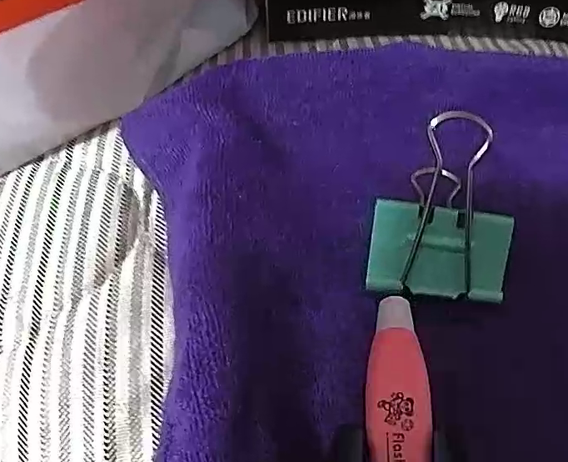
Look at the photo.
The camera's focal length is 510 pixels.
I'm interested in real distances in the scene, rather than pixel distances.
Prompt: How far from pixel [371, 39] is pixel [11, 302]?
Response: Between pixel [11, 302] and pixel [371, 39], the distance is 0.197 metres.

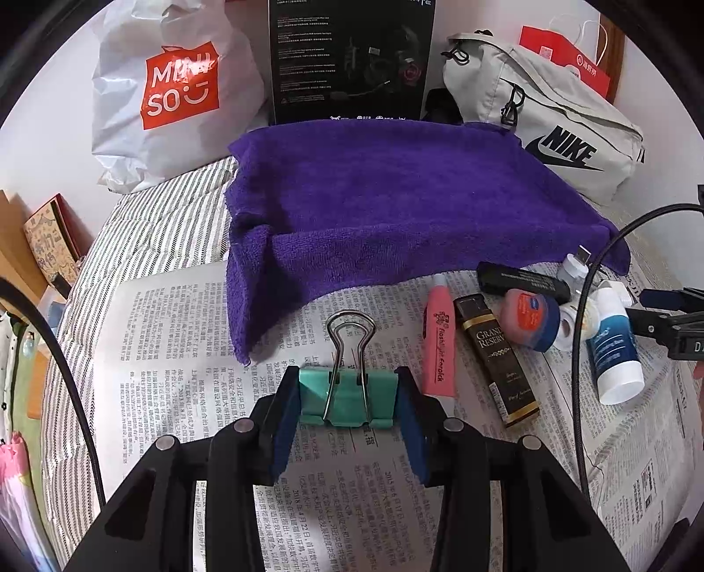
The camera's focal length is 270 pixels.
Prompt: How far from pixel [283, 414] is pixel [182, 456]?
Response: Between pixel [182, 456] and pixel [283, 414], the distance is 0.038 metres.

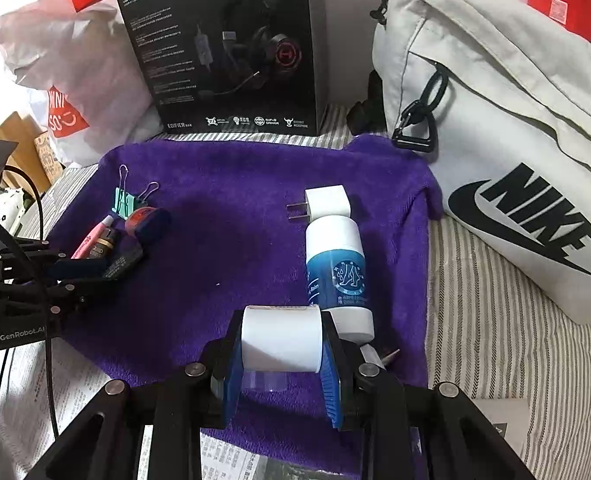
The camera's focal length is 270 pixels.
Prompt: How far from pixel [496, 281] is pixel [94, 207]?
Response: Between pixel [94, 207] and pixel [496, 281], the distance is 0.392 metres.

